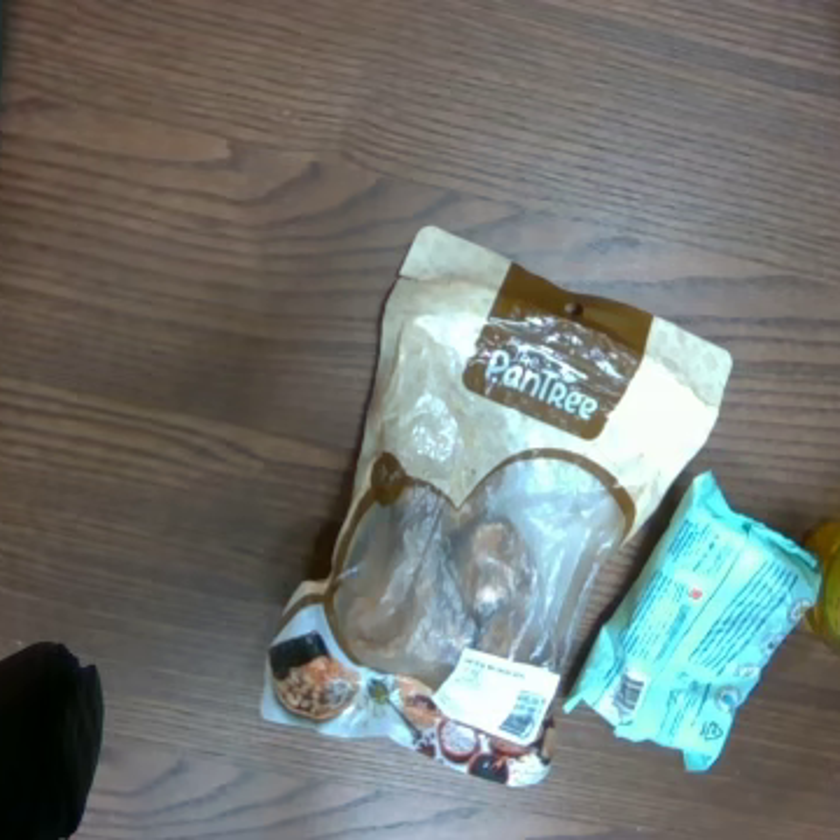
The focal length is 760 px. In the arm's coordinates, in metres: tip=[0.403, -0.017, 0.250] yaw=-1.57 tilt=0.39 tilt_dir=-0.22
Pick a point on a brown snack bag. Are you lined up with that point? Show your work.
Brown snack bag: at (547, 393)
Spot straight below the gripper: (404, 459)
Gap right in the picture ≈ 0.064 m
Gap up in the picture ≈ 0.028 m
Picture right, in the arm's axes = (cos(yaw), sin(yaw)) = (cos(-1.57), sin(-1.57)) = (0.001, -1.000)
Picture up, in the arm's axes = (-sin(yaw), cos(yaw)) = (1.000, 0.001)
Move = gap right × picture right + gap up × picture up = 0.064 × (0.001, -1.000) + 0.028 × (1.000, 0.001) = (0.028, -0.064) m
Goal = tip + move = (0.403, -0.017) + (0.028, -0.064) = (0.431, -0.081) m
Length of the move = √(0.028² + (-0.064)²) = 0.070 m
Lined up (within 0.02 m)? 0.070 ≥ 0.02, so no
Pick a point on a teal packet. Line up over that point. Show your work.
Teal packet: at (712, 607)
Spot straight below the gripper: (404, 459)
Gap right in the picture ≈ 0.139 m
Gap up in the picture ≈ -0.067 m
Picture right, in the arm's axes = (cos(yaw), sin(yaw)) = (cos(-1.57), sin(-1.57)) = (0.001, -1.000)
Picture up, in the arm's axes = (-sin(yaw), cos(yaw)) = (1.000, 0.001)
Move = gap right × picture right + gap up × picture up = 0.139 × (0.001, -1.000) + (-0.067) × (1.000, 0.001) = (-0.067, -0.139) m
Goal = tip + move = (0.403, -0.017) + (-0.067, -0.139) = (0.336, -0.156) m
Length of the move = √((-0.067)² + (-0.139)²) = 0.154 m
Lined up before moving (within 0.02 m)? 0.154 ≥ 0.02, so no
